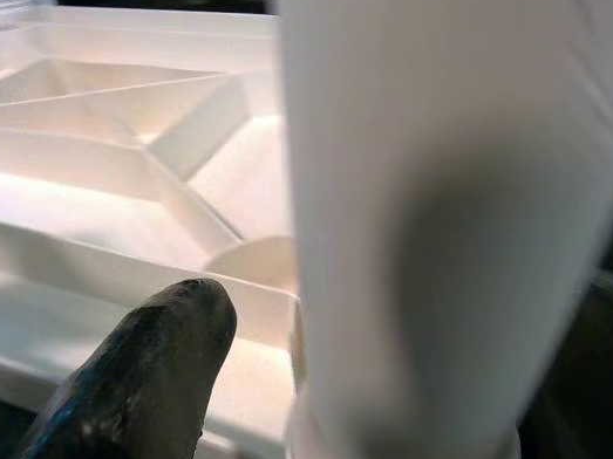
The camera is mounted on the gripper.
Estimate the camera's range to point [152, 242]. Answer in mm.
176 mm
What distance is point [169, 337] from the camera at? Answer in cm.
7.2 cm
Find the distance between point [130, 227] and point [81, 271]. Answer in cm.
3.6 cm
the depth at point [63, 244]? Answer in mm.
148 mm
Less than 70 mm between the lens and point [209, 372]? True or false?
false
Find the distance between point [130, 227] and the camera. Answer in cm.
18.5 cm
